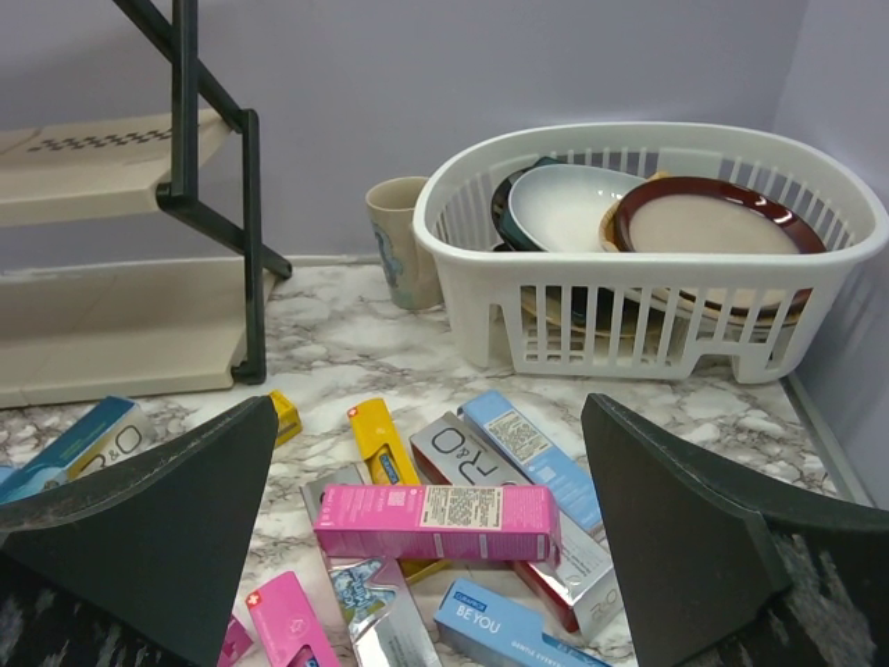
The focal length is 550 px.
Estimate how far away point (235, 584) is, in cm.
12.1
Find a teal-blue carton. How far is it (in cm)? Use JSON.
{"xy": [489, 413], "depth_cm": 48.9}
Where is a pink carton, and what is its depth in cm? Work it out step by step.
Position in the image: (399, 521)
Edges: (436, 558), (438, 487)
Span in the image = √((438 - 436)² + (558 - 487)²) = 71 px
Physical span ≈ 4.7 cm
Depth = focal length · physical span / span in the image = 550 · 4.7 / 71 = 36.4 cm
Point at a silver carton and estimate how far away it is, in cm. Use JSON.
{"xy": [581, 591], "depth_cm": 35.5}
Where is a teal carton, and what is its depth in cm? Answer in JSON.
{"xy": [115, 430], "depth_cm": 50.1}
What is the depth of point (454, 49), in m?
0.64
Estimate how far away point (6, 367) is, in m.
0.62
